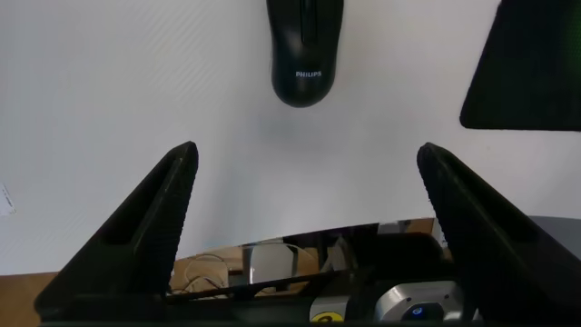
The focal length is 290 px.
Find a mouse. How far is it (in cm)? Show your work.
Position in the image: (305, 21)
Edges: (271, 53), (336, 53)
Size in the image = 336 - 271 = 65 px
True size ≈ 5.1 cm
Depth = focal length * true size / size in the image = 290 * 5.1 / 65 = 22.8 cm
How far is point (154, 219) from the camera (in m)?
0.083
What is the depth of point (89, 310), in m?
0.060
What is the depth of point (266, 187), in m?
0.316
